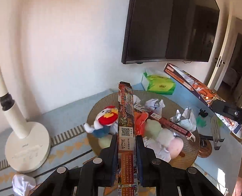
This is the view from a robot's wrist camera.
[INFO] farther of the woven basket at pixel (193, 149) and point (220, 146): Point (220, 146)
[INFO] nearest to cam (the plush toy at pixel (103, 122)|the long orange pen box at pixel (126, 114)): The long orange pen box
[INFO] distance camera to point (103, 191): 18.0 cm
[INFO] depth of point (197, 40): 50.4 cm
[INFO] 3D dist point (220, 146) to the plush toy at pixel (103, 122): 41.8 cm
